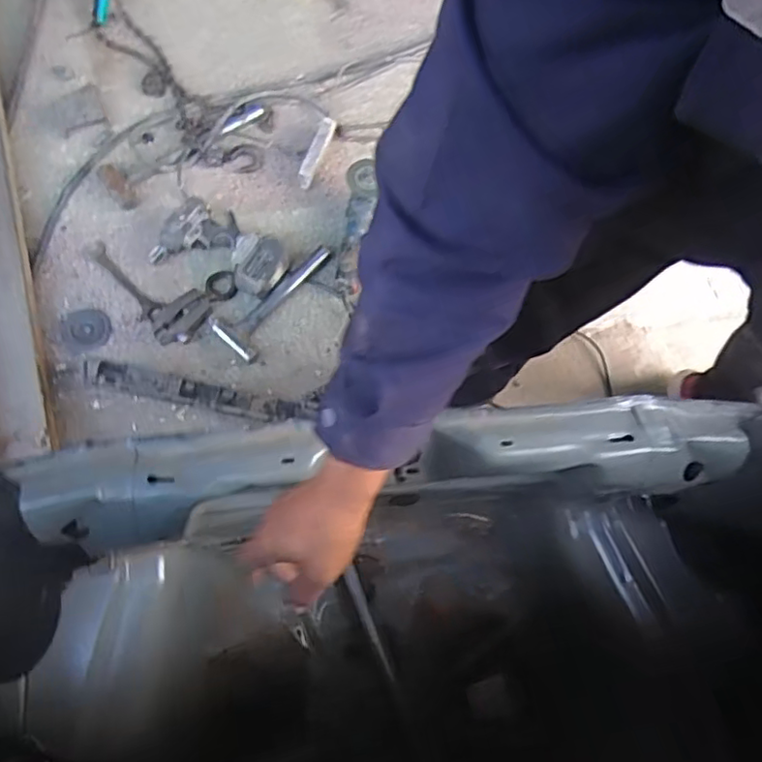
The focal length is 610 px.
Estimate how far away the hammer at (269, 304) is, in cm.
124.4
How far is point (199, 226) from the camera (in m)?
1.25
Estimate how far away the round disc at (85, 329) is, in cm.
122.8
